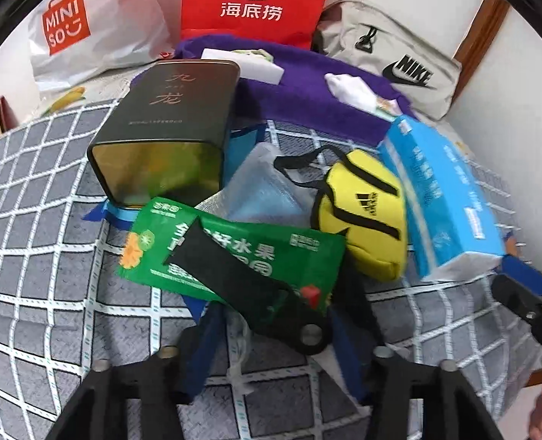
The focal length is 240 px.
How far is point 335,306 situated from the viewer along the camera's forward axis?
10.3 cm

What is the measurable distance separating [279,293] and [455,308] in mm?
168

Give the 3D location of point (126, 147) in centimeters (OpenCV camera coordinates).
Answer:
(-7.4, -3.9, 10.0)

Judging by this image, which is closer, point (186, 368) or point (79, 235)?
point (186, 368)

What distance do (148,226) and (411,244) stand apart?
0.199m

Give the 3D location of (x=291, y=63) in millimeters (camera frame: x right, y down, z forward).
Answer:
(32, -262, 326)

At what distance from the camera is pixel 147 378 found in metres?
0.055

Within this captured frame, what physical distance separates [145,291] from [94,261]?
1.55 inches

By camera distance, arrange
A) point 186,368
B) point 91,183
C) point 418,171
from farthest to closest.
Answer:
point 418,171 → point 91,183 → point 186,368

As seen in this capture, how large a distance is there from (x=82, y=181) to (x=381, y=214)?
0.229 metres

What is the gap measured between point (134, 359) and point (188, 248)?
0.070 metres

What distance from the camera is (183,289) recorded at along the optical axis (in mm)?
113

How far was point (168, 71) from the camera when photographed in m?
0.142

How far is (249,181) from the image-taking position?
0.151 m

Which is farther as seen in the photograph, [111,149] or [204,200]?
[204,200]

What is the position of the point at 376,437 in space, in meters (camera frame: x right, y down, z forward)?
(0.026, 0.053, 0.034)

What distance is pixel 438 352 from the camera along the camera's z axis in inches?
4.98

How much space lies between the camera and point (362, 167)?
0.176 m

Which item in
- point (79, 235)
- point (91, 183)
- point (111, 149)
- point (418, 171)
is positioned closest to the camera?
point (111, 149)

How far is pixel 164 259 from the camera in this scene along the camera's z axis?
4.56 inches

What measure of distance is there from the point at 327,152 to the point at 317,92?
5.20 inches

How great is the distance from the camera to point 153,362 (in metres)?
0.063
